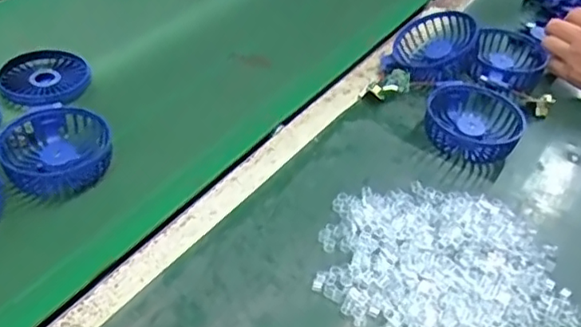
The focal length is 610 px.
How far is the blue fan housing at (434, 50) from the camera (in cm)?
64.8
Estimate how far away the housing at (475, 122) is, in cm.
57.5
